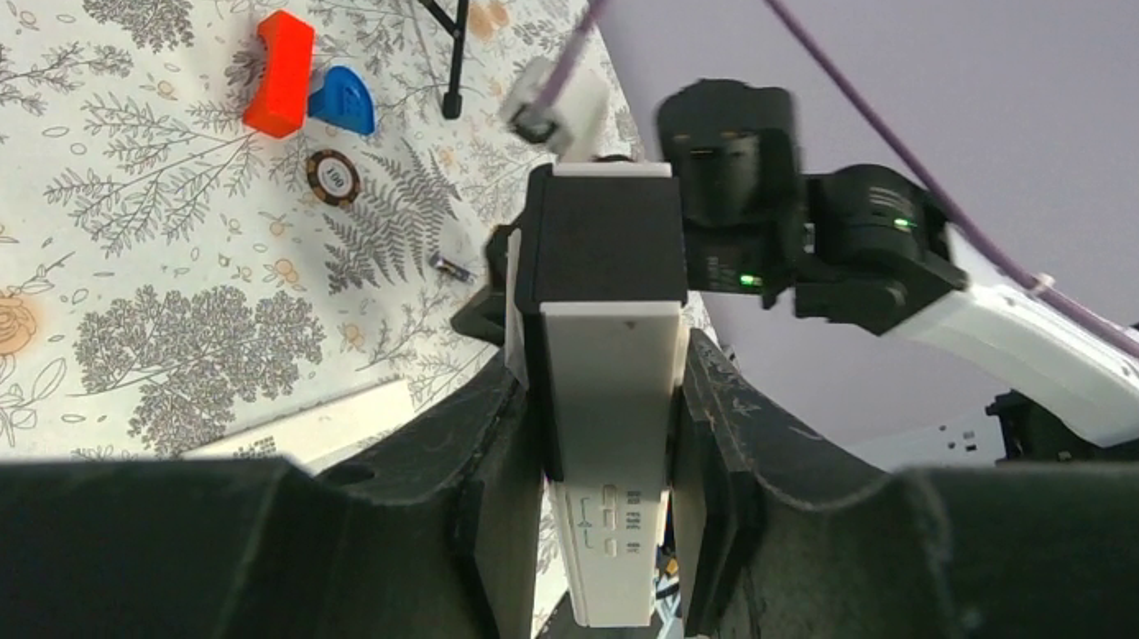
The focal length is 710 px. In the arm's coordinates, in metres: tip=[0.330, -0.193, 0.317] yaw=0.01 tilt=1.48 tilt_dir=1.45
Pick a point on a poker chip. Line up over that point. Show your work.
Poker chip: pixel (331, 171)
Where the gripper would land: (21, 498)
Error right in the picture ≈ 0.090 m
Error up in the picture ≈ 0.226 m
Picture right, in the arm's axes = (cos(yaw), sin(yaw)) = (cos(0.01), sin(0.01)) = (1.000, 0.010)
Picture up, in the arm's axes = (-sin(yaw), cos(yaw)) = (-0.010, 1.000)
Move = error right × picture right + error up × picture up = 0.090 × (1.000, 0.010) + 0.226 × (-0.010, 1.000) = (0.088, 0.227) m
Target = tip + move = (0.330, -0.193) + (0.088, 0.227) = (0.418, 0.034) m
Distance to move = √(0.088² + 0.227²) = 0.243 m
Lined up before moving (within 0.02 m)? 0.243 ≥ 0.02, so no
